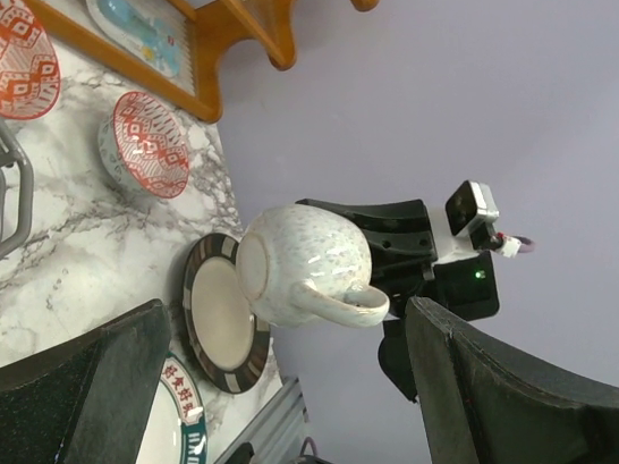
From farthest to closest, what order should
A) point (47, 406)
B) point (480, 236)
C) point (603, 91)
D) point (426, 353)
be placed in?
1. point (603, 91)
2. point (480, 236)
3. point (426, 353)
4. point (47, 406)

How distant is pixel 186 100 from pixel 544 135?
514 millimetres

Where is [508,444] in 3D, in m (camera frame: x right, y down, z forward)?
(0.034, 0.036, 0.074)

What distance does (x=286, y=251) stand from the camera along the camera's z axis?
310mm

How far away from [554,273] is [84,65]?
67.6 centimetres

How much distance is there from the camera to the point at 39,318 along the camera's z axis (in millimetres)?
372

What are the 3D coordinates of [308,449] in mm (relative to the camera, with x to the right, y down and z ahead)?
(-1, 396, 789)

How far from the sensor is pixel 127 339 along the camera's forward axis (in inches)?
4.44

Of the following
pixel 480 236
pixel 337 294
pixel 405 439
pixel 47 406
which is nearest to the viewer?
pixel 47 406

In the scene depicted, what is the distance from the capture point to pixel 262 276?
0.318 metres

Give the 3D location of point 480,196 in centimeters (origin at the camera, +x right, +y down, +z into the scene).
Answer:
(15.0, -3.1, 39.2)

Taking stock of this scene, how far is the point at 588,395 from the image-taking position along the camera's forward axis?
0.214 ft

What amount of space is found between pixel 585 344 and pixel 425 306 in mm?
649

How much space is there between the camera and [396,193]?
0.716 metres

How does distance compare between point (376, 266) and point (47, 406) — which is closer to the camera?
point (47, 406)

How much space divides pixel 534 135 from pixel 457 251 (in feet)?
1.123

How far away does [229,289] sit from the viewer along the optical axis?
25.60 inches

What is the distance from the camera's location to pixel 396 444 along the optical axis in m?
0.751

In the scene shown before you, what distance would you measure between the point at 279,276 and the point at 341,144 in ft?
1.542

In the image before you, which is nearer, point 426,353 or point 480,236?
point 426,353

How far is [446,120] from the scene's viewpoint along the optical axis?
68.3cm

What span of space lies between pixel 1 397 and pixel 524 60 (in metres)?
0.726
